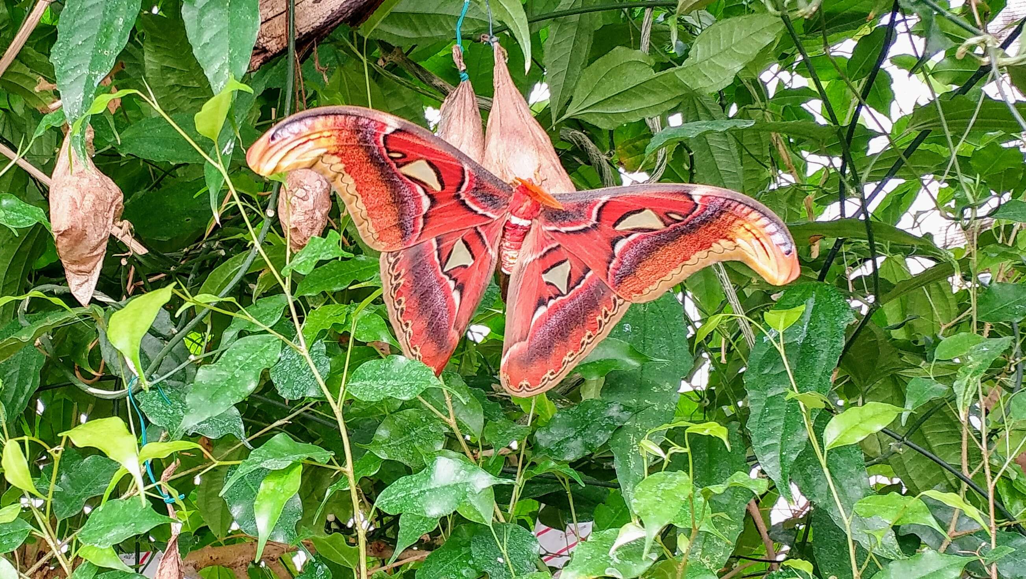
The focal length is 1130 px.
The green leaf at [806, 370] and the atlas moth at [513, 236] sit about 172 millimetres from each other.
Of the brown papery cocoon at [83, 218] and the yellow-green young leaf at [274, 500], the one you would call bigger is the brown papery cocoon.
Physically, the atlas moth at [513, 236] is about 216 millimetres in length.
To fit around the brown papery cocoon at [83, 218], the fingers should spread 31 millimetres.
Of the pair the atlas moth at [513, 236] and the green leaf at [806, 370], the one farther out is the green leaf.
